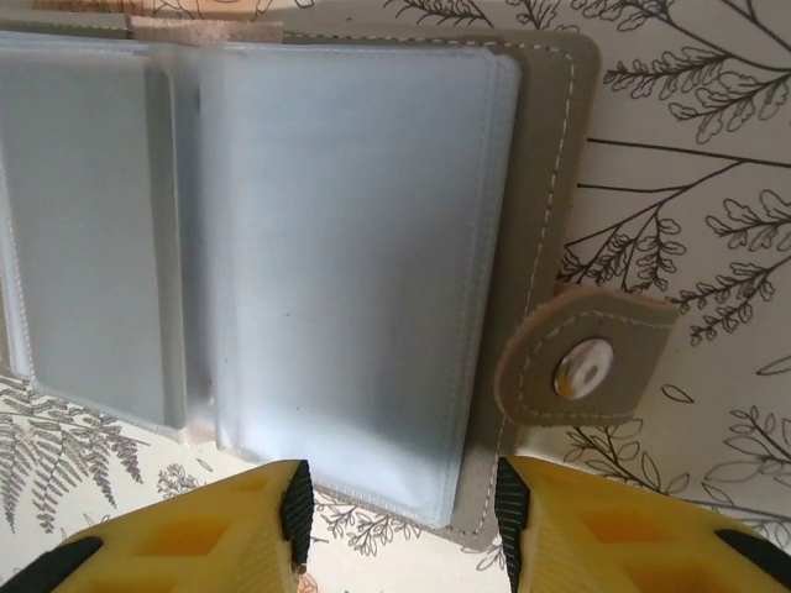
Check the length of the metal snap at (581, 371). I need it in m. 0.013
How far is the card holder at (359, 247) to the metal snap at (581, 371) in m? 0.046
